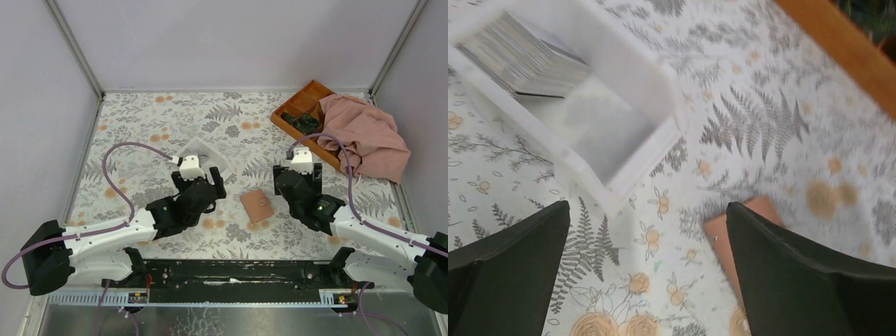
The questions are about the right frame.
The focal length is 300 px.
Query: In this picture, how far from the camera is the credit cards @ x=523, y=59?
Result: ~22.7 centimetres
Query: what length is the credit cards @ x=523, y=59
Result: ~9.2 centimetres
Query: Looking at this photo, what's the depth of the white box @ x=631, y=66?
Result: ~26.7 centimetres
